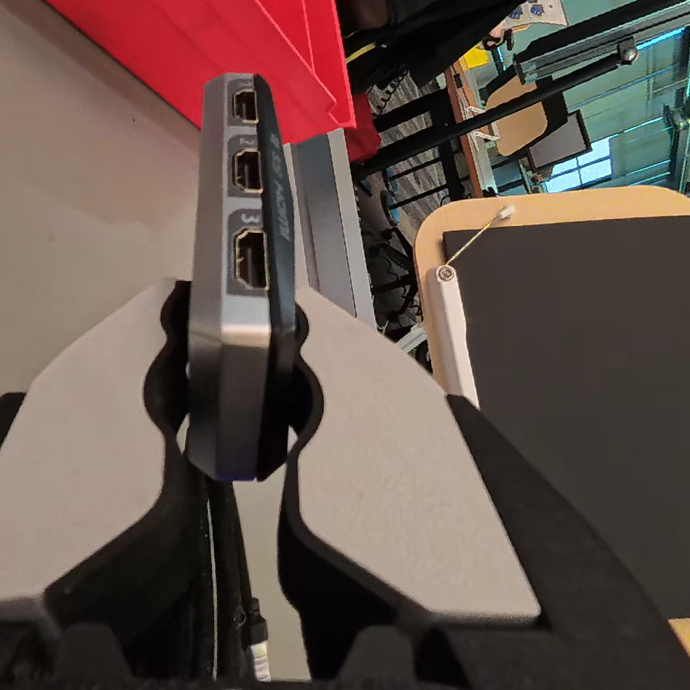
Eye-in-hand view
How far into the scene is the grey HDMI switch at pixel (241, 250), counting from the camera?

Roughly 9.9 centimetres.

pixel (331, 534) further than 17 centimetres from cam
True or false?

false

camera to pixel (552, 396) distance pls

I'd say 44.0 centimetres.

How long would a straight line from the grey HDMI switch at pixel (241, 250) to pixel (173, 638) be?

The distance is about 23.2 centimetres.

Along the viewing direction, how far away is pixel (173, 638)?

I'd estimate 25.8 centimetres.

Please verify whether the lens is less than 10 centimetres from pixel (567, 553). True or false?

true

